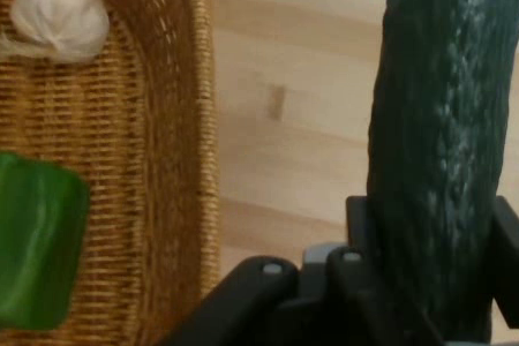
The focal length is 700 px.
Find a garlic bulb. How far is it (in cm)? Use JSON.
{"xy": [59, 15], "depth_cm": 36.3}
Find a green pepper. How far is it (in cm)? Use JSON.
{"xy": [6, 241], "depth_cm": 32.3}
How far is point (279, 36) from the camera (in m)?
0.422
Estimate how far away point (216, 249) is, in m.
0.309
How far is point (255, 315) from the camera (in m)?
0.120
